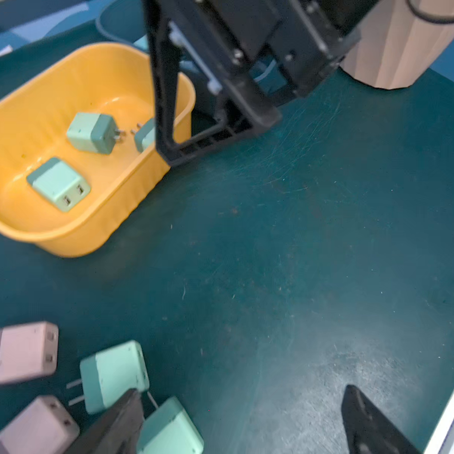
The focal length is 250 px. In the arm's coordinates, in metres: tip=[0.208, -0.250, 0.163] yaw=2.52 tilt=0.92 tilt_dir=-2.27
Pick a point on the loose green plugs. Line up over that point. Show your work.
Loose green plugs: pixel (113, 375)
Going straight down, the gripper lands at: (226, 376)
Offset right in the picture ≈ -0.092 m
Offset up in the picture ≈ 0.001 m
Picture right, in the arm's axes = (cos(yaw), sin(yaw)) = (cos(2.52), sin(2.52)) = (-0.813, 0.582)
Picture up, in the arm's axes = (-sin(yaw), cos(yaw)) = (-0.582, -0.813)
Move = offset right · picture right + offset up · picture up = -0.092 · (-0.813, 0.582) + 0.001 · (-0.582, -0.813) = (0.074, -0.054) m
New position = tip + move = (0.208, -0.250) + (0.074, -0.054) = (0.282, -0.304) m
Distance to move = √(0.074² + (-0.054)²) = 0.092 m
Already lined up (within 0.02 m)? 0.092 ≥ 0.02, so no
